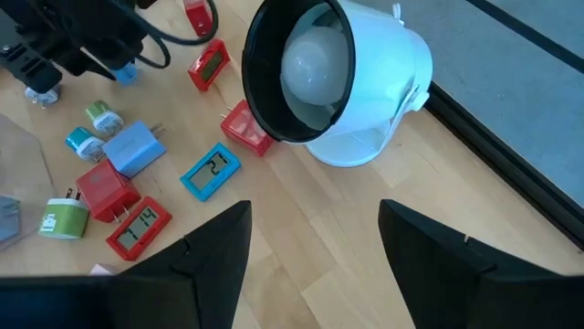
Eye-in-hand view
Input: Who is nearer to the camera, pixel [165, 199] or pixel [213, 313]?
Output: That's pixel [213, 313].
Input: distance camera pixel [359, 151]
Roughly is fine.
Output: 0.33 m from the camera.
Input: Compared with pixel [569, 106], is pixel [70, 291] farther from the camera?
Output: no
